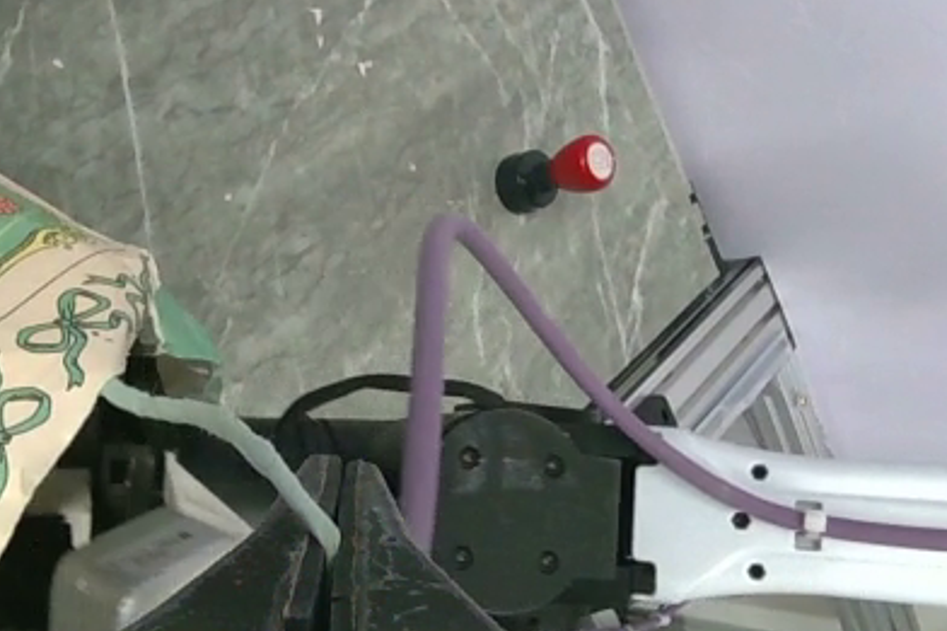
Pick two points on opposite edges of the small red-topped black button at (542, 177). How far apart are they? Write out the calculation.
Real size ~ 8.0 cm
Opposite edges: (499, 191), (612, 155)
Size in the image = sqrt((612 - 499)**2 + (191 - 155)**2) = 119 px
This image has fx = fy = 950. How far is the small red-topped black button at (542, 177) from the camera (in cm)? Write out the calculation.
Depth = focal length * real size / size in the image = 950 * 8.0 / 119 = 63.9 cm
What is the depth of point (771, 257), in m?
0.82
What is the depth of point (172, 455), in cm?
27.9
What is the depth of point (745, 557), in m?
0.32
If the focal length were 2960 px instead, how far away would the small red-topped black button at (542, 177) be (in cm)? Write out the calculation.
Depth = focal length * real size / size in the image = 2960 * 8.0 / 119 = 199.0 cm
